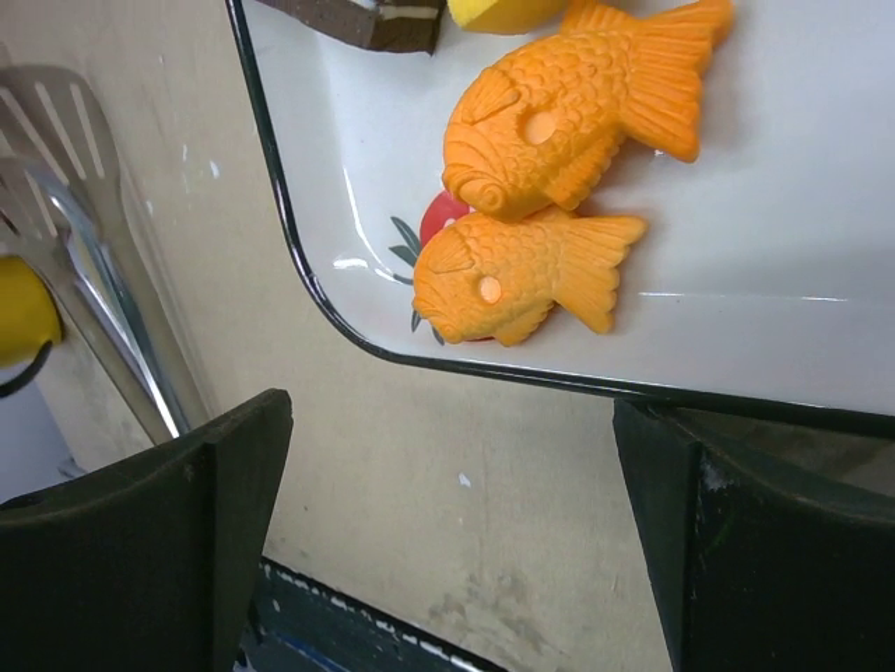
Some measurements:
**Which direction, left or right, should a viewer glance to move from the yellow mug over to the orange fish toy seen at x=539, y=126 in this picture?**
right

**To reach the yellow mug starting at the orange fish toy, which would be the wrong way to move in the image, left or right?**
right

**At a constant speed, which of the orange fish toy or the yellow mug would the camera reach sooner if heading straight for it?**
the orange fish toy

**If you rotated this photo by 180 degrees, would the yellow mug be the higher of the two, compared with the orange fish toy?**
yes

